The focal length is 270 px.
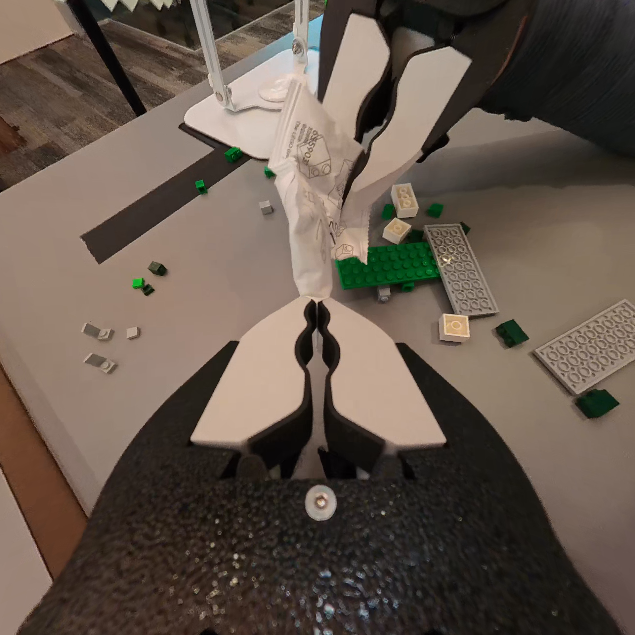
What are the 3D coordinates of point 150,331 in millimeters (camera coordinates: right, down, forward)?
(-129, 11, 206)

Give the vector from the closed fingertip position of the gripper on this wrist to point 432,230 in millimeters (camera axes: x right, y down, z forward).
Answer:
(92, -60, 68)

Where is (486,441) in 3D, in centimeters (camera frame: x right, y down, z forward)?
(4.1, 3.0, 6.4)

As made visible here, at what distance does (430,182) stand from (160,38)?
3182mm

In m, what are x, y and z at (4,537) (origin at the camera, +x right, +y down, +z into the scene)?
(-0.149, 0.105, 0.127)

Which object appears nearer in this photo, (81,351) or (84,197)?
(81,351)

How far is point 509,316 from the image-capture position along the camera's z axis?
7.53 inches

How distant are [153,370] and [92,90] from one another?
2743mm

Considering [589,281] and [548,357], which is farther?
[589,281]

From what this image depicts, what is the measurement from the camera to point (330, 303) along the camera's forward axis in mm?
118

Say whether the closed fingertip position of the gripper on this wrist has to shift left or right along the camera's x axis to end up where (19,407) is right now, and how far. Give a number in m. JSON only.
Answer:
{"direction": "left", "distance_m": 0.204}

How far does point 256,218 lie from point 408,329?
0.172 metres

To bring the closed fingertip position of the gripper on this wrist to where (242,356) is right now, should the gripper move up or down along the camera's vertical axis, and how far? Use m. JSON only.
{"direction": "down", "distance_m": 0.022}

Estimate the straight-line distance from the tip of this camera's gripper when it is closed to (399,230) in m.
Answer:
0.120

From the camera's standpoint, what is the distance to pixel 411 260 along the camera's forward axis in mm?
205

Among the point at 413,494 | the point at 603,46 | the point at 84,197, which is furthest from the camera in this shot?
the point at 84,197

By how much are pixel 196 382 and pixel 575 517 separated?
0.199 meters

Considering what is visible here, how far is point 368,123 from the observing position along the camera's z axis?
160 mm

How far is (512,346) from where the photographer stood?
0.584 ft

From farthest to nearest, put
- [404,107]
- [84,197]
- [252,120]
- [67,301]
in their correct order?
1. [252,120]
2. [84,197]
3. [67,301]
4. [404,107]

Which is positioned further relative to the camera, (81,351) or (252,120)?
(252,120)

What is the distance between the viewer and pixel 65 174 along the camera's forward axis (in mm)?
304

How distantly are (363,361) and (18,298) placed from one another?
1.011 feet

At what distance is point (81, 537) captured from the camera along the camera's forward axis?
1.90 inches

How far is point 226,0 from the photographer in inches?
86.18

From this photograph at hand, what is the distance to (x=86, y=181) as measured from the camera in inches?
11.67

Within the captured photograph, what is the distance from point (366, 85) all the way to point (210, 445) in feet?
0.572
